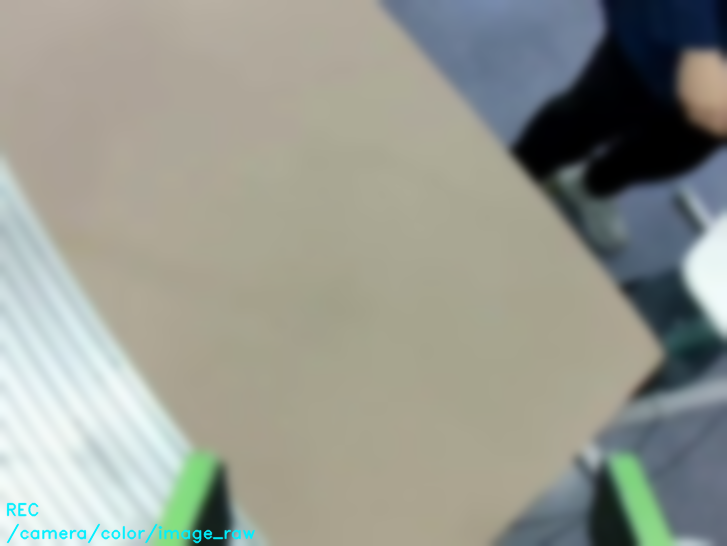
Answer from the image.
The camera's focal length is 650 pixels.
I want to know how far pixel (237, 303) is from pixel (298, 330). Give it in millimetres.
Around 80 mm

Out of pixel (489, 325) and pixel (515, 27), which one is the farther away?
Pixel (515, 27)

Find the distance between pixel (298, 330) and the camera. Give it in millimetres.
Around 776 mm

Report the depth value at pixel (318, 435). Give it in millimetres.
Around 742 mm

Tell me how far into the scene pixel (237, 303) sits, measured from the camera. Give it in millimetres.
Around 771 mm

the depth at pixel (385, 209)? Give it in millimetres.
Around 857 mm

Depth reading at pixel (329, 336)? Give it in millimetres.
Around 784 mm

